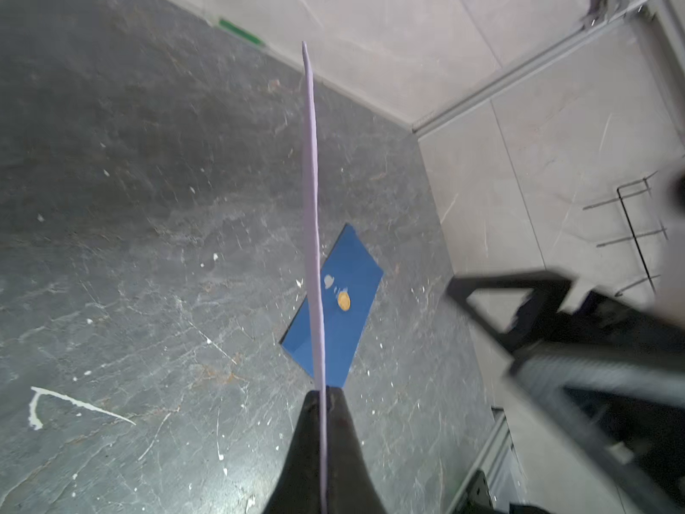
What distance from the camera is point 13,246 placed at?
0.183m

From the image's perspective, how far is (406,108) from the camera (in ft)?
2.397

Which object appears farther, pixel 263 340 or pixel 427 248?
pixel 427 248

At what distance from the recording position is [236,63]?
0.372 metres

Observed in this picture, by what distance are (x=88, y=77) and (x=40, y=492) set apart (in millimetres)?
299

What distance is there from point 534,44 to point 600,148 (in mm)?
248

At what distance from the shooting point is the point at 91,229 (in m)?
0.218

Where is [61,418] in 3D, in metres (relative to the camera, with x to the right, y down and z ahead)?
(-0.190, 0.102, 0.185)

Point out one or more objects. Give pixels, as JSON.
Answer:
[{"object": "lilac envelope", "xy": [310, 178]}]

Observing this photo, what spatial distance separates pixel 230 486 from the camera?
255mm

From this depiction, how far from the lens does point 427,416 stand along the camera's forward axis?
509 millimetres

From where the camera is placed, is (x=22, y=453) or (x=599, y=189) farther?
(x=599, y=189)

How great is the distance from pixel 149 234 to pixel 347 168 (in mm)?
346

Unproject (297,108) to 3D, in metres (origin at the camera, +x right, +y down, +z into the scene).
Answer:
(-0.072, -0.222, 0.446)

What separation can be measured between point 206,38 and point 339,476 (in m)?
0.448

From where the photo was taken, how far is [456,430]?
0.570m

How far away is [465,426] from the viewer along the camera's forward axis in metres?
0.598
